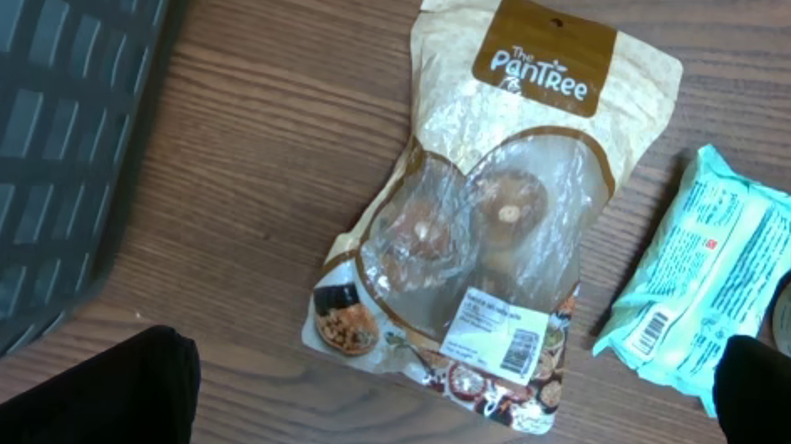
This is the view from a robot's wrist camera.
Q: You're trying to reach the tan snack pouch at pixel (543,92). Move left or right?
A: From what I can see, right.
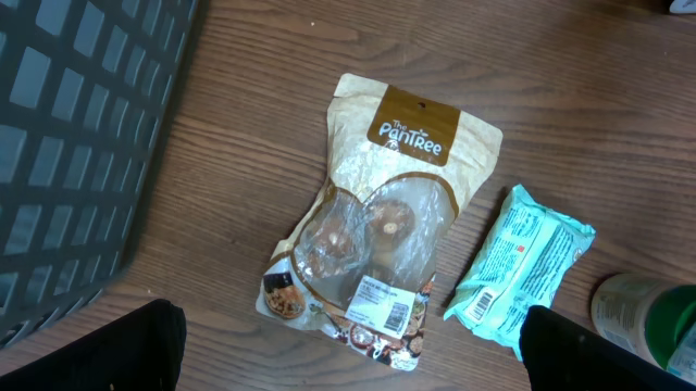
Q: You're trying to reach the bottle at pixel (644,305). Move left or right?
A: From what I can see, right.
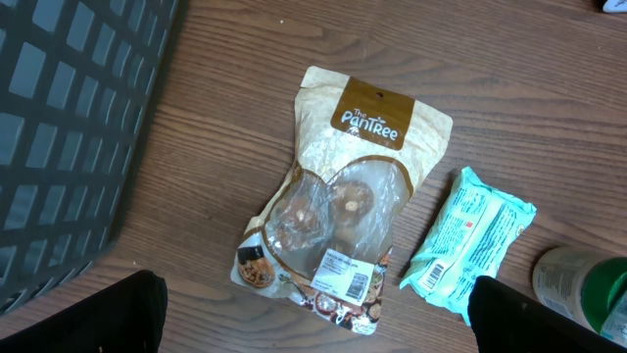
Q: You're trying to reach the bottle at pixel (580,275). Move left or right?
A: From what I can see, right.
